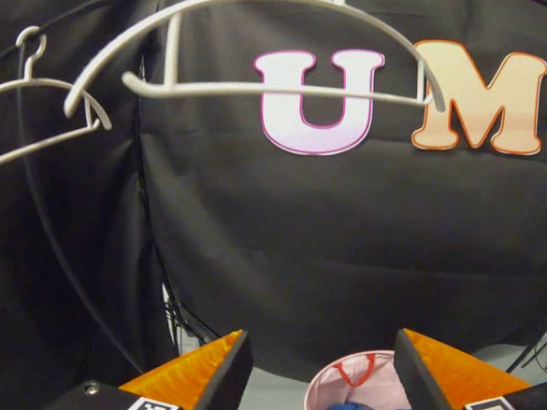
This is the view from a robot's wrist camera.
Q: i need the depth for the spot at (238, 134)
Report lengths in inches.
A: About 26.1 in.
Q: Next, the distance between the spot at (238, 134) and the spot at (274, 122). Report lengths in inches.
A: About 3.5 in.
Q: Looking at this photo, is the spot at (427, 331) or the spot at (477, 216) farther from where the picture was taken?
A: The spot at (427, 331).
